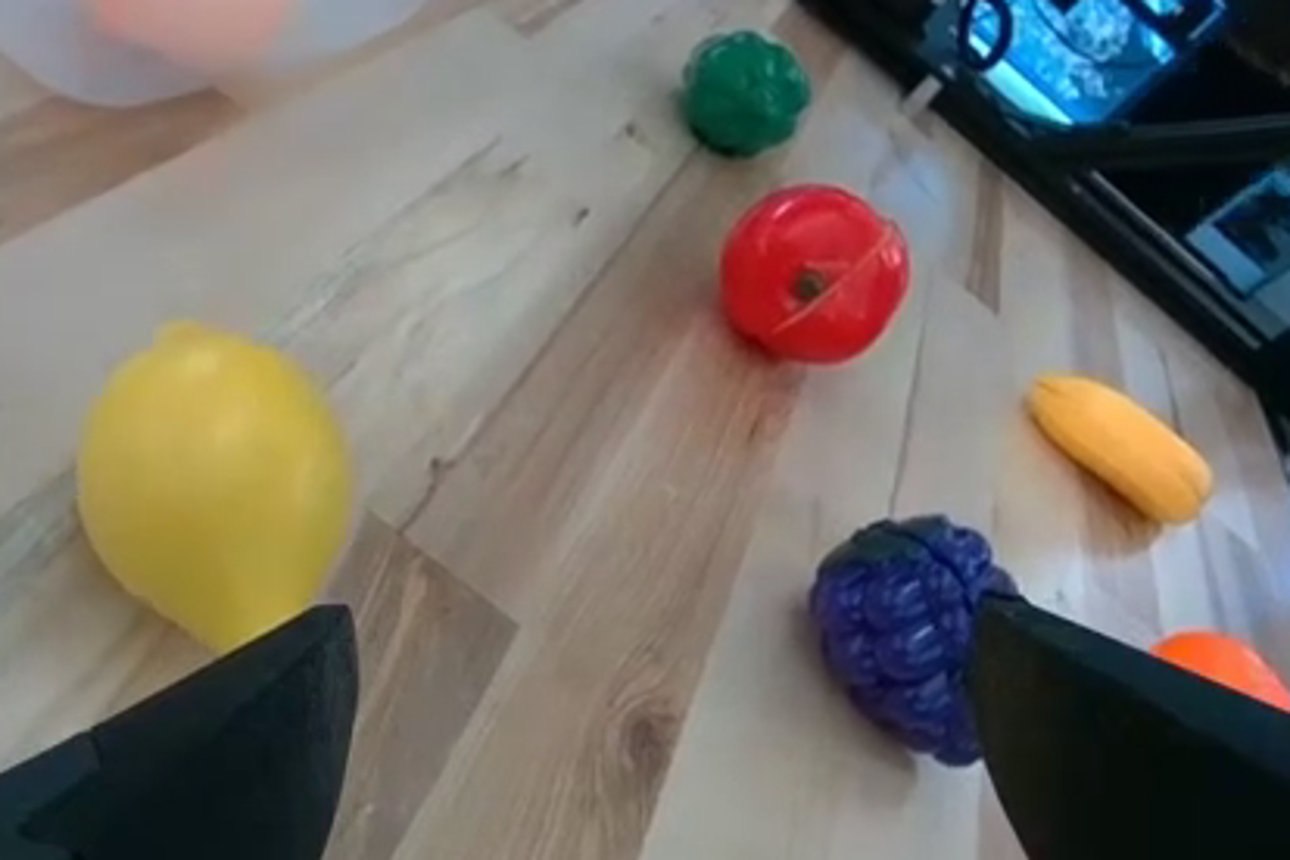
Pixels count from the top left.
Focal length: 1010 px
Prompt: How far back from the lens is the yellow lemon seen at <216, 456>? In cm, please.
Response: The depth is 15.3 cm.

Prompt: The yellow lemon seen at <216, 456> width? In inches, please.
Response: 1.8 in or so.

